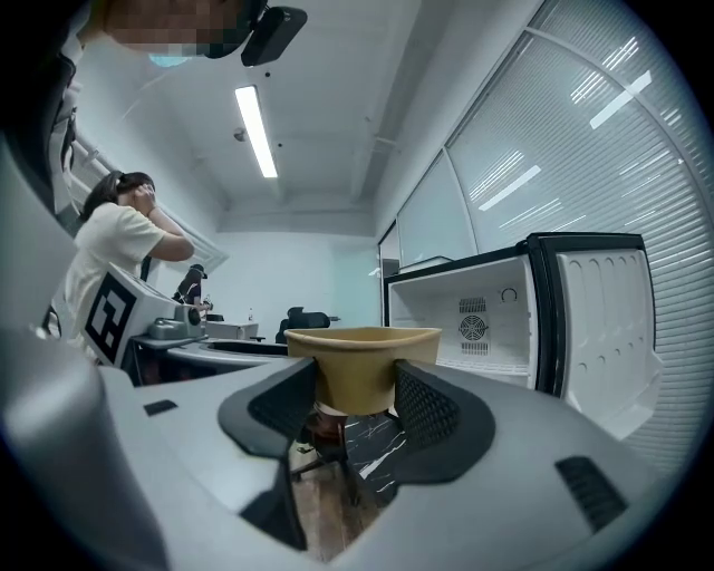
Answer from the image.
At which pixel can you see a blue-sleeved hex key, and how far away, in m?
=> I can't see the blue-sleeved hex key here.
Give the depth of point (282, 223) relative to the camera. (Unit: m)
=> 2.95m
What's the depth of the container at pixel (360, 363) in this frame (m)?
=> 0.09m
Say whether point (307, 164) is located less than 5m from the camera that shot this. Write 1 for yes and 0 for no.
=> 1
how far apart point (459, 218) and the open fridge at pixel (508, 325)
(Unit: m)
=> 0.93m
